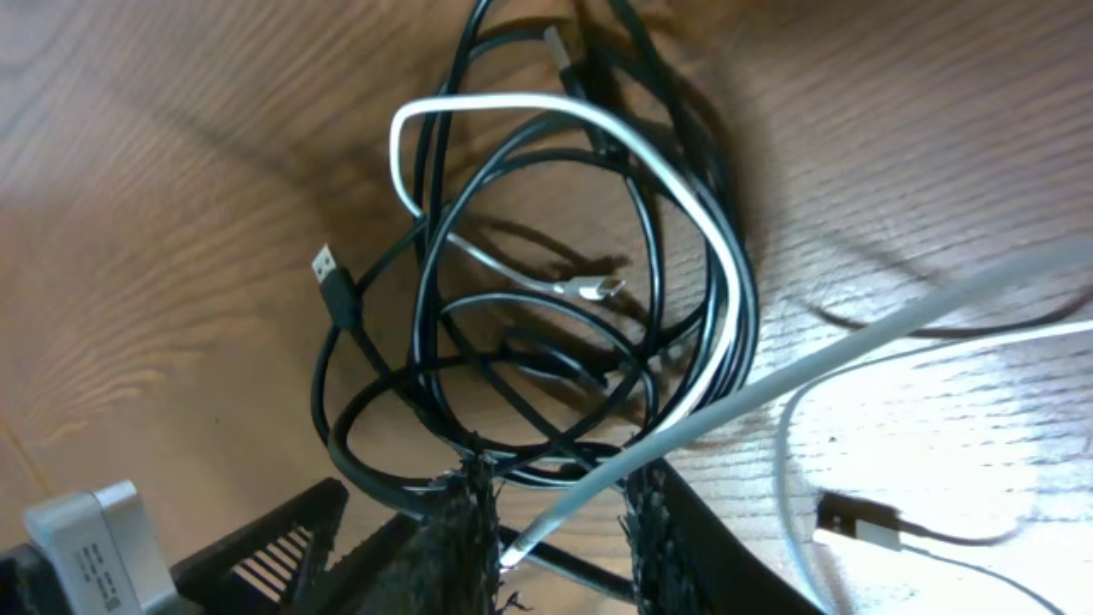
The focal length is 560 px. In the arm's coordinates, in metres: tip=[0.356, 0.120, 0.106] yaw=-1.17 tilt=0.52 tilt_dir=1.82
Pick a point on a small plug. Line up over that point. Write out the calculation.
Small plug: at (332, 274)
Where the gripper would land: (705, 312)
Gap right in the image ≈ -0.177 m
Gap up in the image ≈ -0.014 m, after correcting for the viewing angle (in raw pixels, the point is above the landing spot)
Image right, in the arm's axes = (cos(yaw), sin(yaw)) = (cos(-1.17), sin(-1.17)) = (0.390, -0.921)
Image up, in the arm's axes = (-sin(yaw), cos(yaw)) = (0.921, 0.390)
Move = gap right × image right + gap up × image up = -0.177 × (0.390, -0.921) + (-0.014) × (0.921, 0.390) = (-0.082, 0.158) m
Target = tip + move = (0.356, 0.120) + (-0.082, 0.158) = (0.274, 0.278) m
Length of the move = √((-0.082)² + 0.158²) = 0.178 m
Lined up to begin with (within 0.02 m)? 0.178 ≥ 0.02, so no
